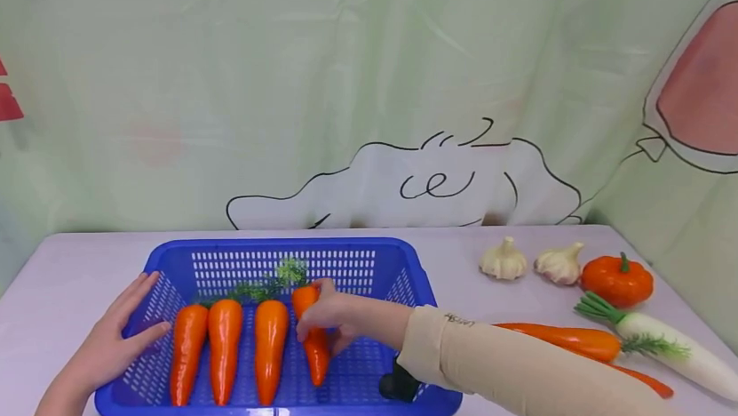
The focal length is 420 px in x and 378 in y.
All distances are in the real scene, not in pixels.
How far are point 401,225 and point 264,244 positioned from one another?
301mm

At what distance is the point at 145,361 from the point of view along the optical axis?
0.42 metres

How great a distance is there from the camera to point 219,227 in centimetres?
71.8

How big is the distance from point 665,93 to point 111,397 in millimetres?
870

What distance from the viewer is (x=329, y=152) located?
0.64 m

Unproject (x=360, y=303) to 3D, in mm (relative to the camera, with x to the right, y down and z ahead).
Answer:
(-8, 99, 401)

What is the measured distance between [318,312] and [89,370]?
226 mm

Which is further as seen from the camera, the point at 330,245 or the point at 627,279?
the point at 627,279

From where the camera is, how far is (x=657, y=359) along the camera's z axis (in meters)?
0.56

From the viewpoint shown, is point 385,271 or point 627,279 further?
point 627,279

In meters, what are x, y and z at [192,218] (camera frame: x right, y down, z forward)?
(-0.309, 0.018, 0.707)

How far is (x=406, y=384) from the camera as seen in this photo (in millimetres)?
393

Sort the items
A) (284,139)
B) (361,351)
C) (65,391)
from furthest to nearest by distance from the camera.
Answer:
(284,139) → (361,351) → (65,391)

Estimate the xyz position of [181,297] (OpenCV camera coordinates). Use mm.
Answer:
(-255, 135, 540)

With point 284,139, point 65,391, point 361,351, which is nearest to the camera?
point 65,391

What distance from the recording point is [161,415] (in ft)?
1.31

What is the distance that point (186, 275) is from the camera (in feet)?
1.80

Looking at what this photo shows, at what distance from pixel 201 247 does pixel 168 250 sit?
0.04 meters

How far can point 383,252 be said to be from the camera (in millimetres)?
573

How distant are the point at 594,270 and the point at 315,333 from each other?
0.43m

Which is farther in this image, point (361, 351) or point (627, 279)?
point (627, 279)

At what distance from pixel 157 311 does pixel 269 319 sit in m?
0.14

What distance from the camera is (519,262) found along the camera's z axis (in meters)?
0.67
